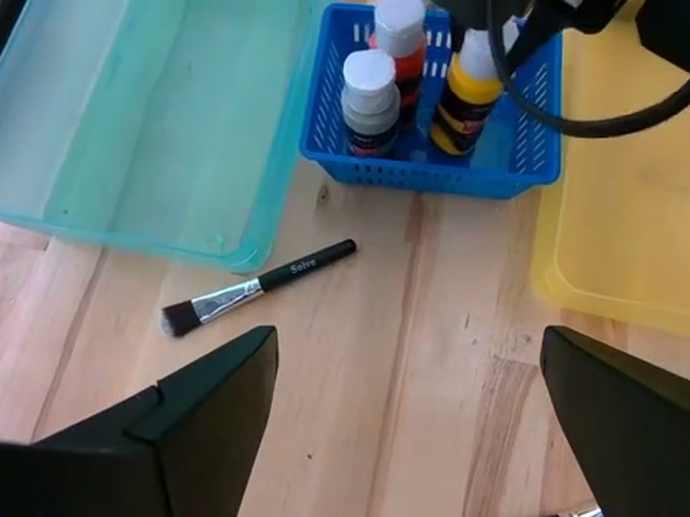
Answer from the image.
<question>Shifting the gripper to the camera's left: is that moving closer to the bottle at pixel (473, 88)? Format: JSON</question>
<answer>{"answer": "no"}</answer>
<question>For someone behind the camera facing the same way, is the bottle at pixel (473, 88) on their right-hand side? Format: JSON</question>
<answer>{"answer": "yes"}</answer>
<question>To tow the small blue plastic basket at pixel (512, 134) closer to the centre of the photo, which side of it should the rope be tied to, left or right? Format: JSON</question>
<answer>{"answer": "left"}</answer>
